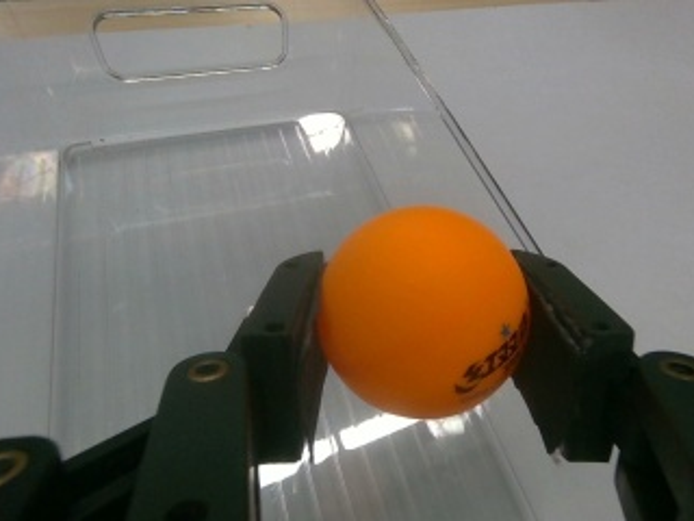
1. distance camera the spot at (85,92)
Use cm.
Approximately 26.7 centimeters
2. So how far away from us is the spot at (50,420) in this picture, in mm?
Approximately 170 millimeters
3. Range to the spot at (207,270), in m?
Approximately 0.210 meters
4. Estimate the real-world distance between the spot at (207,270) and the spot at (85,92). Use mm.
Approximately 142 millimeters
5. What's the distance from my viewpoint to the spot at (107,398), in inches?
Approximately 6.9 inches
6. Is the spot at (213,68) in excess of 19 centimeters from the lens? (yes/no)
Yes
